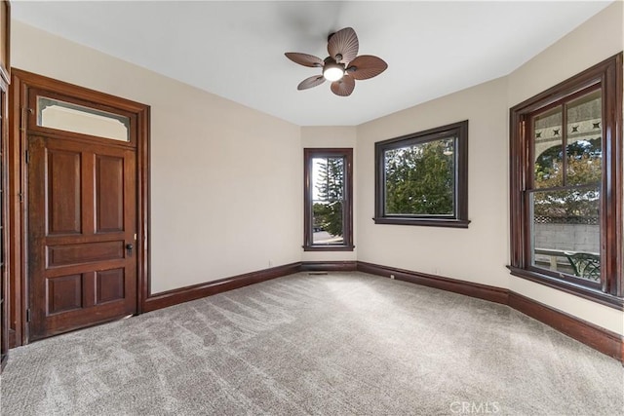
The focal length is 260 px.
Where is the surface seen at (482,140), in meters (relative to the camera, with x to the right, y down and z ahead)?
(2.25, -0.89, 3.44)

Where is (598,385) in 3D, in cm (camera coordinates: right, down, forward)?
(194, 120, 176)

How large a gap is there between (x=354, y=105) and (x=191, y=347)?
3736 mm

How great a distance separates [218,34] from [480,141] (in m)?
3.35

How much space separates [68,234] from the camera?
2.55m

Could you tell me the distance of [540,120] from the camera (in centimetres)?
292

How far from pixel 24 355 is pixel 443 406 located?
3.18m

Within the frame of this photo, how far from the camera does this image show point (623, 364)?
6.50ft

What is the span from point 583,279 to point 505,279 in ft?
2.72

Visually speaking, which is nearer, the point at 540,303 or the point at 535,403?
the point at 535,403

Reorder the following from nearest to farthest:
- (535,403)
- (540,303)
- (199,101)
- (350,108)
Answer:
(535,403) → (540,303) → (199,101) → (350,108)

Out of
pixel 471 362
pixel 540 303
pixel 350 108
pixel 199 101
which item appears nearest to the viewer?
pixel 471 362

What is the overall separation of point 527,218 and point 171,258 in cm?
428

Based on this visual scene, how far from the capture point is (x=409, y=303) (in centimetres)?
329

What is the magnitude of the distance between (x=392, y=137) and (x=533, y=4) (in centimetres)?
245

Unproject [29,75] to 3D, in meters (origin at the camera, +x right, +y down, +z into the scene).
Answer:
(-2.53, -1.19, 2.33)

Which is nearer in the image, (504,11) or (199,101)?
(504,11)

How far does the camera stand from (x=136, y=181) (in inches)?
117

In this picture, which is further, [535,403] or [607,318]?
[607,318]

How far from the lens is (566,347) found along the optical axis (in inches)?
87.9

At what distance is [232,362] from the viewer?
79.7 inches

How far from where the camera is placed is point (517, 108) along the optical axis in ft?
10.0

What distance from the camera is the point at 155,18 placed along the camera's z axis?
7.30 feet
